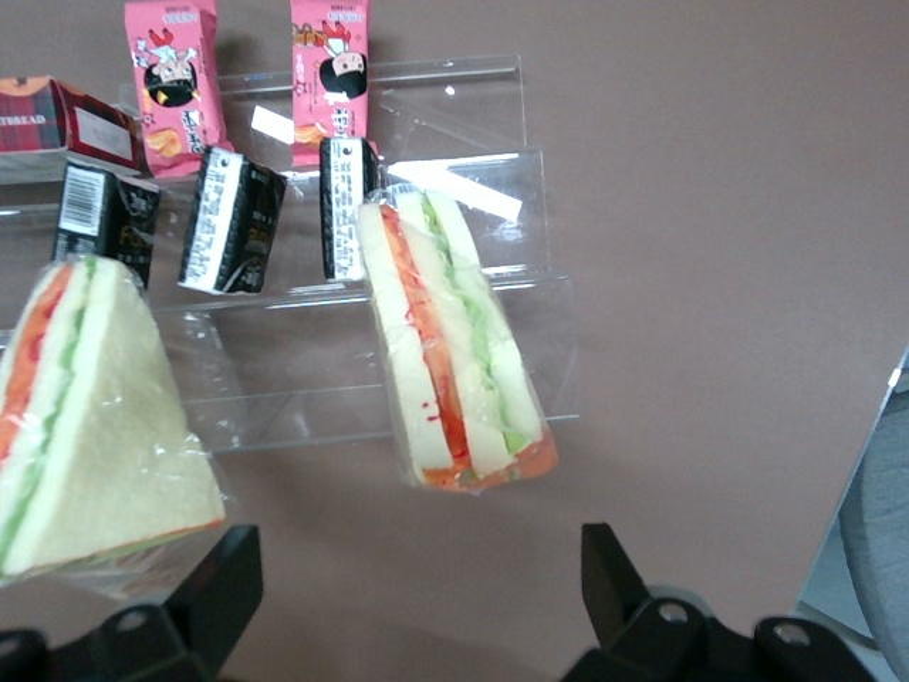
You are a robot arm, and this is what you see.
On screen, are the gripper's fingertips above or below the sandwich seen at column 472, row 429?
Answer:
Below.
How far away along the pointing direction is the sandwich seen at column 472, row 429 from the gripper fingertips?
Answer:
1.3in.
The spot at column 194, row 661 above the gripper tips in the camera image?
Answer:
No.
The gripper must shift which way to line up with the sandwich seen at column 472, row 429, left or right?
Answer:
Right.
